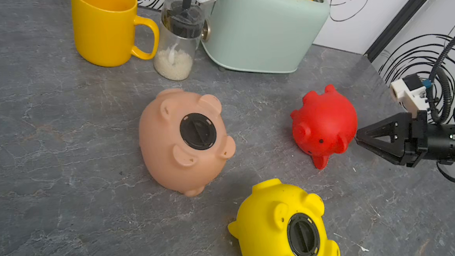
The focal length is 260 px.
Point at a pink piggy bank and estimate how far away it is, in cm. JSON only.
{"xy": [186, 144], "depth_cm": 28.6}
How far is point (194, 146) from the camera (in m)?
0.291
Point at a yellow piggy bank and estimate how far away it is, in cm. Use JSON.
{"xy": [288, 250], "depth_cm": 26.4}
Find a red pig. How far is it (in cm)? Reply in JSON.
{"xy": [324, 123], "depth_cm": 43.7}
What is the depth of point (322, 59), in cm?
74.0
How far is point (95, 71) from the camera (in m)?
0.403
